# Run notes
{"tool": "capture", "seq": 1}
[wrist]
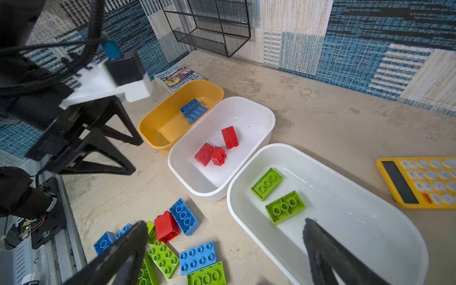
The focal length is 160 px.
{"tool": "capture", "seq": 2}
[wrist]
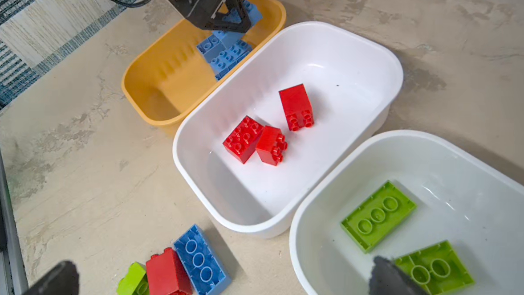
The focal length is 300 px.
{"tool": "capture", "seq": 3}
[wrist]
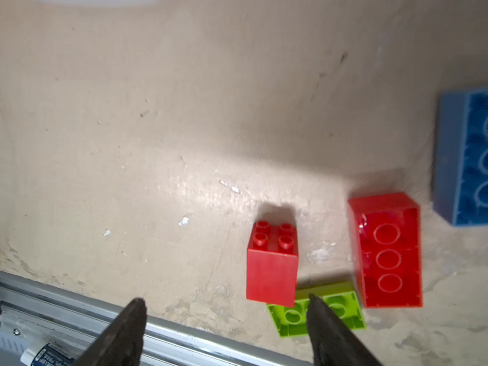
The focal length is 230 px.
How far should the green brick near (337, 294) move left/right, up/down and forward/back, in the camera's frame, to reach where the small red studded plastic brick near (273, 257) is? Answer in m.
Left by 0.048m, up by 0.029m and back by 0.017m.
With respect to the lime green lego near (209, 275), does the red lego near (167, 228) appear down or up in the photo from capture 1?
Up.
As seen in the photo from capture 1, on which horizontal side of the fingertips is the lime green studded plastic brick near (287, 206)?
Right.
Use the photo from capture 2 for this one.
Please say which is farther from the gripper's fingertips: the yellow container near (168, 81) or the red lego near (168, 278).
The yellow container.
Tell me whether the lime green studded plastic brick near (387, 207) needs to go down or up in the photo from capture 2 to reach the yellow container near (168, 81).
Up.
